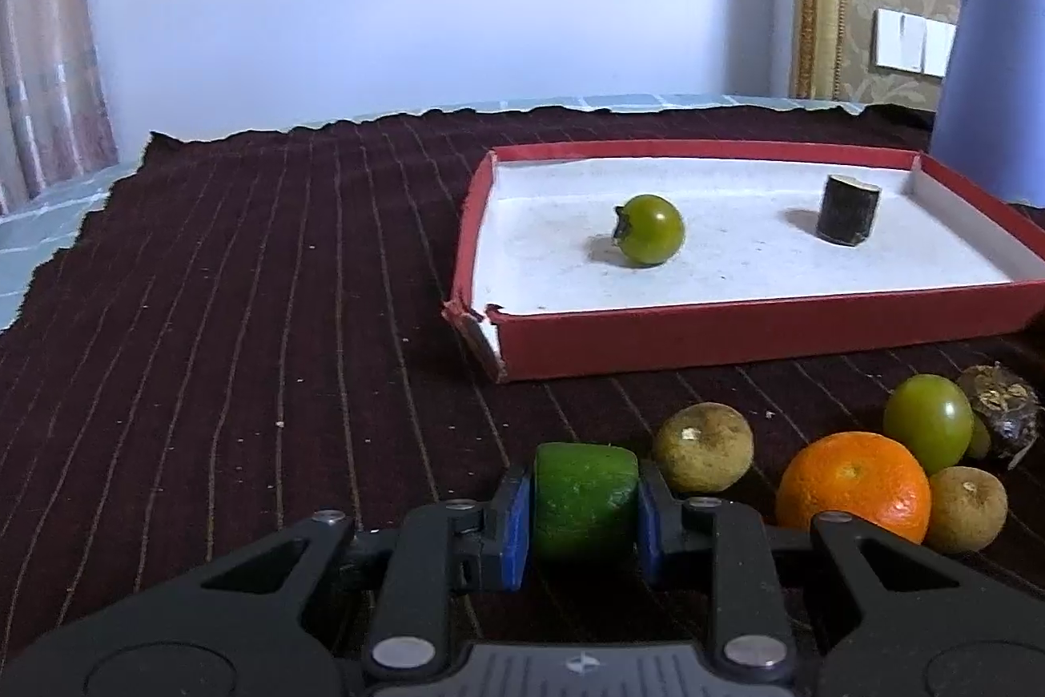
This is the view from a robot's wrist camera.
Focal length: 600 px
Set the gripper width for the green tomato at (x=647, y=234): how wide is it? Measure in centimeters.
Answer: Something like 3.4 cm.
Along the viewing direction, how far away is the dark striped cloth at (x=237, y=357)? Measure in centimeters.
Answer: 23.0 cm, roughly.
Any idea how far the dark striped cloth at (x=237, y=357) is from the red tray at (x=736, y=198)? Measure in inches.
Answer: Approximately 11.8 in.
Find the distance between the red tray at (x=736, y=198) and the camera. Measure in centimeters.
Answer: Around 36.9 cm.
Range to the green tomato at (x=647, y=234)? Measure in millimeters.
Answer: About 280 mm from the camera.
